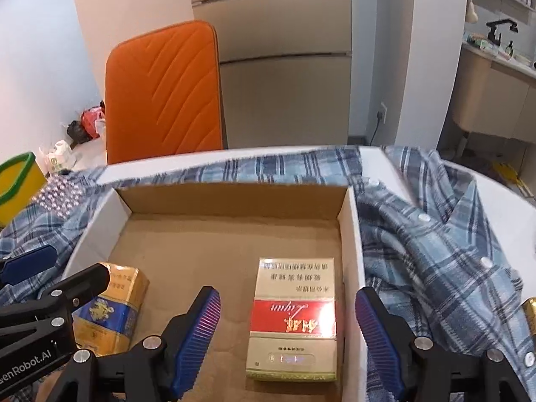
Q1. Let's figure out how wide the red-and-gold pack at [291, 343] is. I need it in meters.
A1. Roughly 0.055 m.

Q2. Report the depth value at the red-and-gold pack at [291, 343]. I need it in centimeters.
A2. 15.0 cm, roughly.

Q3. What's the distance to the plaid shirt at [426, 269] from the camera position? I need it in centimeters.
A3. Close to 16.8 cm.

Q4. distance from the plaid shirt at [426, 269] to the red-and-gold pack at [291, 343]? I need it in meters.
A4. It comes to 0.108 m.

